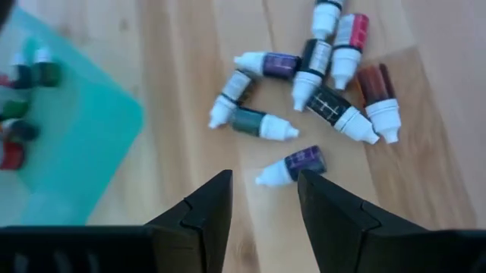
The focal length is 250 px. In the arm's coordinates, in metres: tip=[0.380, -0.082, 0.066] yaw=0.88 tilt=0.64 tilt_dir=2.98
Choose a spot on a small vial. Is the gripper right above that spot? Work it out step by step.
Small vial: pixel (279, 174)
Going straight down, the gripper lands at: (290, 183)
Error right in the image: about -0.007 m
Error up in the image: about 0.006 m
Image right, in the arm's axes = (cos(yaw), sin(yaw)) = (cos(0.88), sin(0.88)) = (0.637, 0.771)
Image up, in the arm's axes = (-sin(yaw), cos(yaw)) = (-0.771, 0.637)
Move = error right * image right + error up * image up = -0.007 * (0.637, 0.771) + 0.006 * (-0.771, 0.637) = (-0.009, -0.002) m
Goal = tip + move = (0.380, -0.082) + (-0.009, -0.002) = (0.371, -0.084) m
Length of the move = sqrt((-0.009)^2 + (-0.002)^2) = 0.009 m
Lined up (within 0.02 m)? 0.009 < 0.02, so yes
